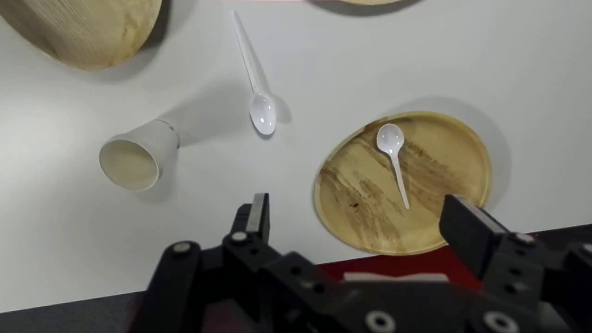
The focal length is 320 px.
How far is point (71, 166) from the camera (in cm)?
53.0
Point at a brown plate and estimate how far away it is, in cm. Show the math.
Position in the image: (364, 215)
Edge pixels: (345, 242), (462, 123)
Apparent size = √((462 - 345)² + (242 - 123)²) = 167 px
Actual size ≈ 25.9 cm
Depth = focal length × actual size / apparent size = 320 × 25.9 / 167 = 49.6 cm
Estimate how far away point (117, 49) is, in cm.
41.6
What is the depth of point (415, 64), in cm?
41.0
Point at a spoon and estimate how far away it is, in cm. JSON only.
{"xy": [389, 137], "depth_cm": 44.2}
